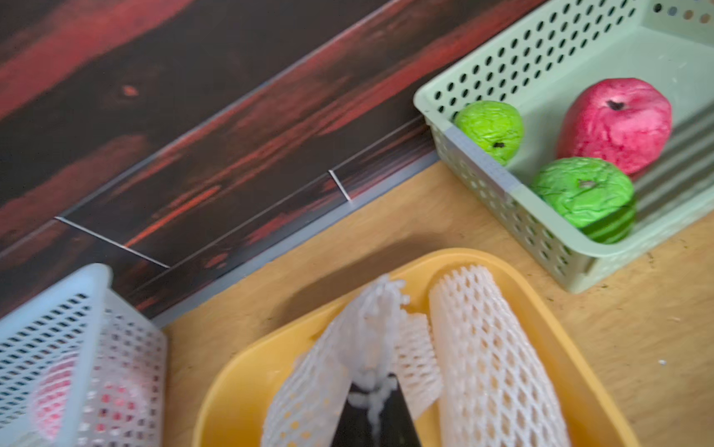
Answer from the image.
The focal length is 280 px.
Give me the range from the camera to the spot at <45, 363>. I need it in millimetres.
~307 millimetres

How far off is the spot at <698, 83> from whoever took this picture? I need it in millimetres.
~238 millimetres

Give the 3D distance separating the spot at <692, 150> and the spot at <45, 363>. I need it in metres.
~0.634 metres

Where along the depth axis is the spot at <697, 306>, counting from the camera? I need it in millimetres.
~170 millimetres

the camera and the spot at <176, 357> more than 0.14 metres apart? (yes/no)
yes

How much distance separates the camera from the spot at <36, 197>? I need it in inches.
~9.0 inches

